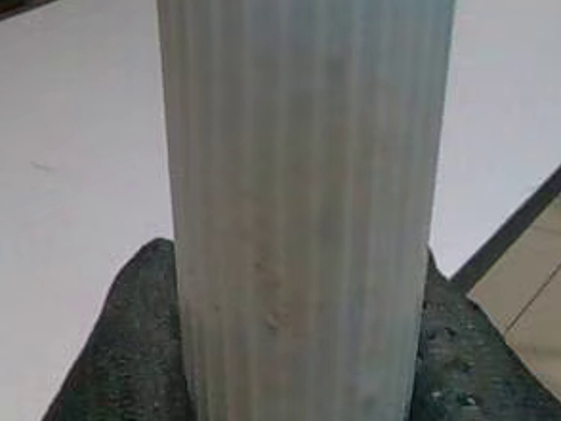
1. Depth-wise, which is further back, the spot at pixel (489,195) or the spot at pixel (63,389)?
The spot at pixel (489,195)
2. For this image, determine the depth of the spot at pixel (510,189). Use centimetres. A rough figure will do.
38 centimeters
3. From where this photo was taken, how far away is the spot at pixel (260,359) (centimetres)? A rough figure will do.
6 centimeters
